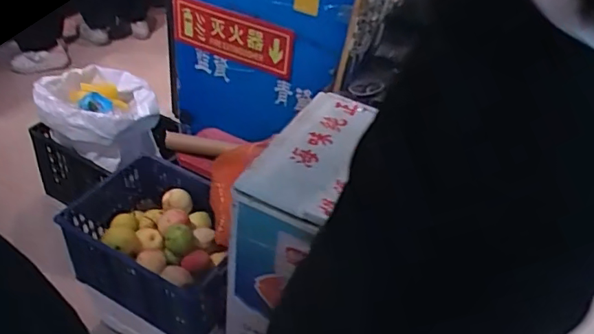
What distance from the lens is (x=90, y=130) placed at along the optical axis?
161.5cm

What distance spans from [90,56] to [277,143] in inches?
70.63

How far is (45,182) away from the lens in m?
1.87

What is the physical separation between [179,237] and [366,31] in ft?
2.15

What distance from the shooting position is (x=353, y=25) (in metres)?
1.19

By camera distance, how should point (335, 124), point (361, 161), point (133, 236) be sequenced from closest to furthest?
point (361, 161), point (335, 124), point (133, 236)

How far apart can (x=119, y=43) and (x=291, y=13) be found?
67.05 inches

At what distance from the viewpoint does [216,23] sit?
4.297 feet

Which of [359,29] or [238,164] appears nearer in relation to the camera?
[359,29]

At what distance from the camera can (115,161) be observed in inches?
65.03

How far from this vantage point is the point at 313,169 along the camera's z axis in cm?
105.3

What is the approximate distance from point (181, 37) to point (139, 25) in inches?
54.37

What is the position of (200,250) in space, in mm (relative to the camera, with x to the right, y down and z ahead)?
(-240, 207, 1358)

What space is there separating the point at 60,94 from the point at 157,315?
78.9cm

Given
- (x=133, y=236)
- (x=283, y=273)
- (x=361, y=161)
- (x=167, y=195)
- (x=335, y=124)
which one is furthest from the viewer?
(x=167, y=195)

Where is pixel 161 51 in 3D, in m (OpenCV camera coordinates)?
(-0.686, -0.585, 2.765)

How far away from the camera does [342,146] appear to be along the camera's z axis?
1.07 m

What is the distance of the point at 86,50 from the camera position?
2.61 metres

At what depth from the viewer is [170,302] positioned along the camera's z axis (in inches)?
49.24

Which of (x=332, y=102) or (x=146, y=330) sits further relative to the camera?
(x=146, y=330)

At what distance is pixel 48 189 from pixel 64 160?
8.08 inches

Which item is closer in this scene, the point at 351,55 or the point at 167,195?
the point at 351,55

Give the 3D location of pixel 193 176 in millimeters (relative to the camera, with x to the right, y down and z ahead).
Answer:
(-273, 25, 1446)
